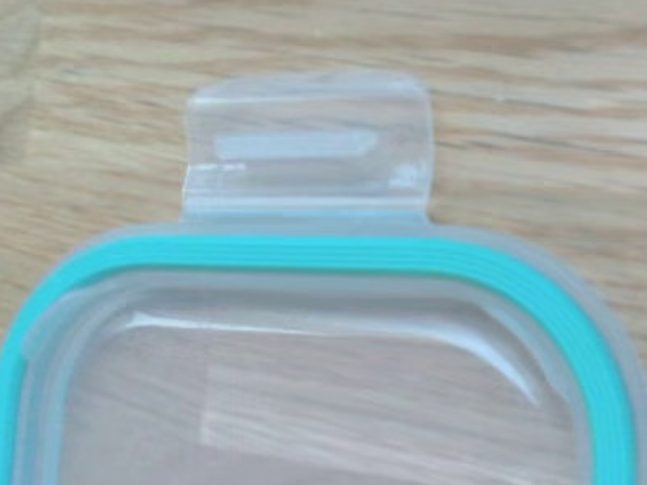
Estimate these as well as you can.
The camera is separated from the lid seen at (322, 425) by 17.7 cm.
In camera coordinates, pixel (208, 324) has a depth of 18.9 cm.
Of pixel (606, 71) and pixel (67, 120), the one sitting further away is pixel (67, 120).
